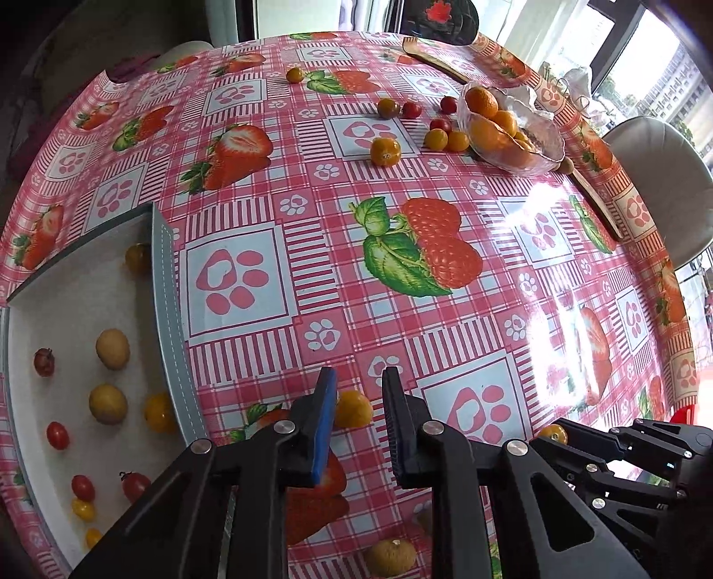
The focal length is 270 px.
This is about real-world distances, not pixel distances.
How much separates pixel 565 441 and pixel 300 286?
7.77 inches

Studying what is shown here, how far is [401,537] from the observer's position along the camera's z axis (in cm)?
11.7

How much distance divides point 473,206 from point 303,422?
7.76 inches

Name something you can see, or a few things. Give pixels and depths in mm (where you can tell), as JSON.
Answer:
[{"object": "white tray", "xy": [167, 312], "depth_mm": 122}, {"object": "small orange fruit", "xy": [353, 409], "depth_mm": 131}, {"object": "wooden board", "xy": [593, 196]}]

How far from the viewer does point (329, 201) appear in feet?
0.597

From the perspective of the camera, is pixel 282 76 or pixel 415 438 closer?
pixel 415 438

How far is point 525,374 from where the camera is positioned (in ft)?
0.519

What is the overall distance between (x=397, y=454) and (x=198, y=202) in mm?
205

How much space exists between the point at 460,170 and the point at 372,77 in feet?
0.615

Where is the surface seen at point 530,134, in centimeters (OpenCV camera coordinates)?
(20.8, -20.6, 23.9)

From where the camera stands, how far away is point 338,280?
0.538ft

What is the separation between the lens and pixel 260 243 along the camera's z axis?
0.545 feet

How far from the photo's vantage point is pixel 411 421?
0.270 ft

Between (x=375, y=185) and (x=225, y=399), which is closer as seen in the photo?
(x=225, y=399)

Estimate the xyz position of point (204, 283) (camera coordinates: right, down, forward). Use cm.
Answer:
(-9.7, -1.3, 15.2)

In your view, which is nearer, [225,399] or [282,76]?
[225,399]

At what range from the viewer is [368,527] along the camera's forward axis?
11.9 cm

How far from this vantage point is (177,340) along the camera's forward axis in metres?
0.126
